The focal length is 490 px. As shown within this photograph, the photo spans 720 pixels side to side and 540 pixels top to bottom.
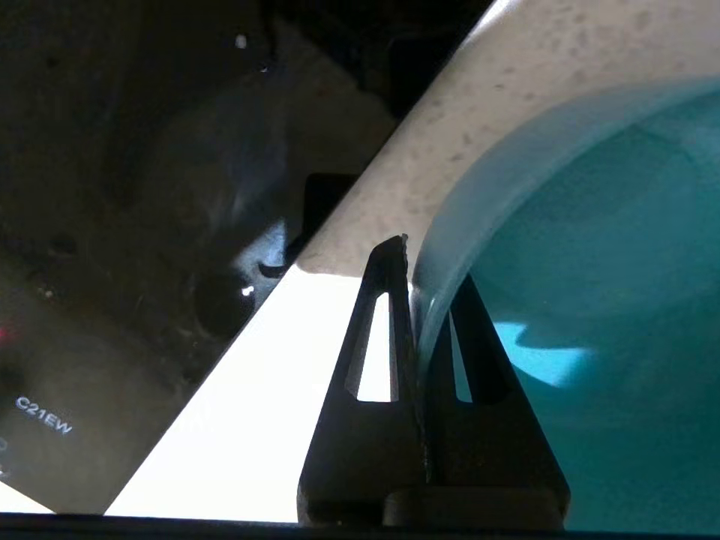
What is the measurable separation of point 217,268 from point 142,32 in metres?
0.070

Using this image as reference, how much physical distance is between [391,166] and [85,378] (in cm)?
13.2

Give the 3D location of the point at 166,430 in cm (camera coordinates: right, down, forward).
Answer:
(-7.3, 6.0, 18.3)

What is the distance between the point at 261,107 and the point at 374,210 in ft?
0.145

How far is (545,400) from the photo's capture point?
0.550 ft

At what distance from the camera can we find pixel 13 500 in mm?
202

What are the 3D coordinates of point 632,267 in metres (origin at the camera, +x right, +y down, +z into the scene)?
(0.089, -0.001, 0.159)

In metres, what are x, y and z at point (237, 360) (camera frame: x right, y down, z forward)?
(-0.043, 0.031, 0.171)

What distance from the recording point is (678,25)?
13.3 cm

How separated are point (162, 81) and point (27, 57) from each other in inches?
1.50

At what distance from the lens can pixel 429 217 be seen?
0.488ft

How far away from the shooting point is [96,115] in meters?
0.142

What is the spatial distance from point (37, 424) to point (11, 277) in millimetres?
62

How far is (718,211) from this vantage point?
0.147 metres

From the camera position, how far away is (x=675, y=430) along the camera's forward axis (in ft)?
0.536

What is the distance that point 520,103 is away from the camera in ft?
0.462

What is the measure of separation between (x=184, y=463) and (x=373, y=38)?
0.540ft

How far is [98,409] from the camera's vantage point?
18.1cm
